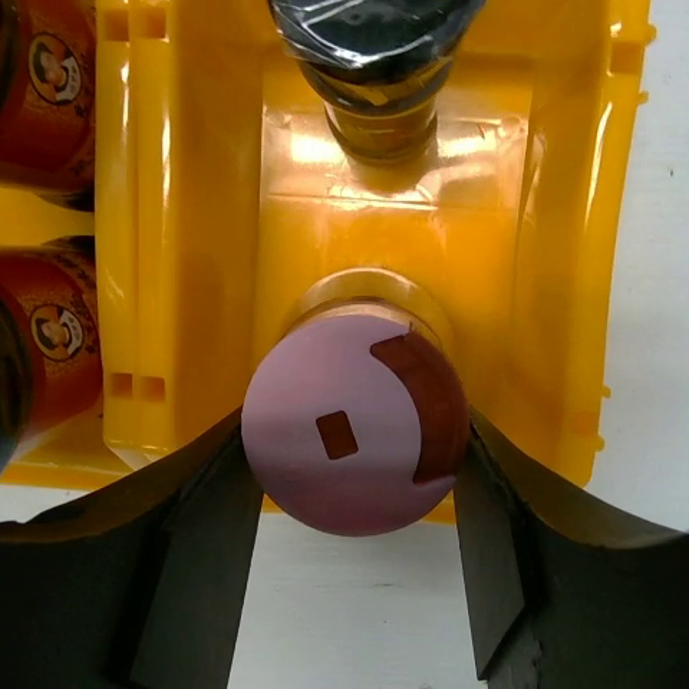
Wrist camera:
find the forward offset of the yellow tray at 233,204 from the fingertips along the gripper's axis ~7.3cm
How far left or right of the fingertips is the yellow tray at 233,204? Left: 4.4cm
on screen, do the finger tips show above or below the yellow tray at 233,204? Below
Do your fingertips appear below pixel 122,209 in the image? Yes
